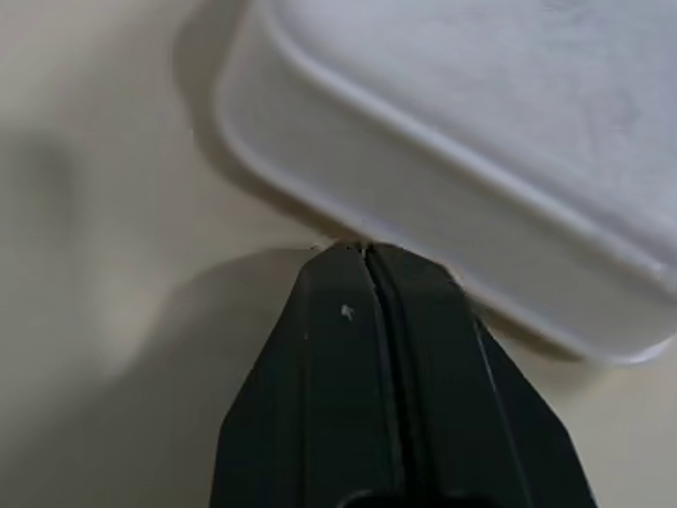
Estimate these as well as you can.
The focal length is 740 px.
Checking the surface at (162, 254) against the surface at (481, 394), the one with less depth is the surface at (481, 394).
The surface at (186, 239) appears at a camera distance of 11.3 cm.
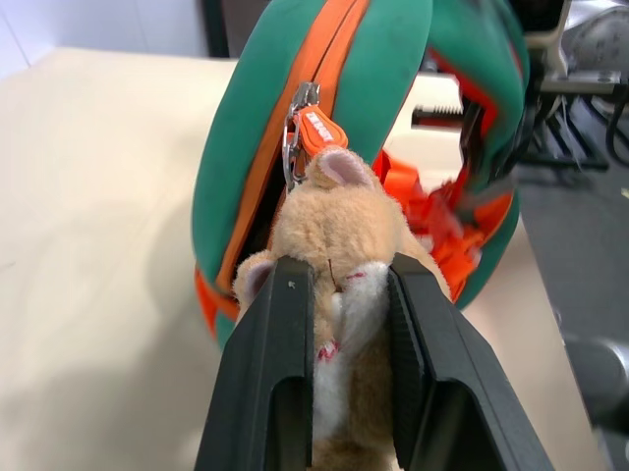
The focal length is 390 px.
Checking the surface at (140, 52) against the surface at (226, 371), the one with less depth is the surface at (226, 371).
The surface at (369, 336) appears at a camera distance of 7.5 cm.
